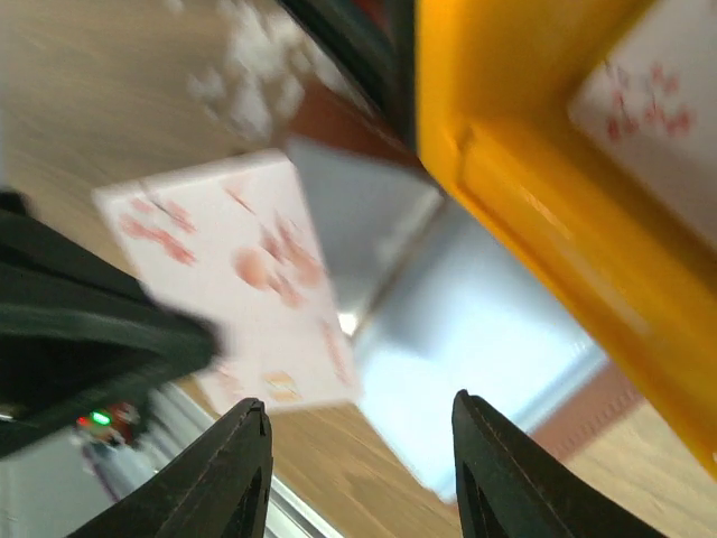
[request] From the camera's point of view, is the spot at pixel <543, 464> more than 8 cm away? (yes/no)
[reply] No
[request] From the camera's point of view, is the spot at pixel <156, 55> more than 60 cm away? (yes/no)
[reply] No
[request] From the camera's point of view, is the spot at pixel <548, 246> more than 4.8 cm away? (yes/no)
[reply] Yes
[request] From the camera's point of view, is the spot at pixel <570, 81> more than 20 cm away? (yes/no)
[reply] No
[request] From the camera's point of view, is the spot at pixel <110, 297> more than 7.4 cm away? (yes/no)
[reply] Yes
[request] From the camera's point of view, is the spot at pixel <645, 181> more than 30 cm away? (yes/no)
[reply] No
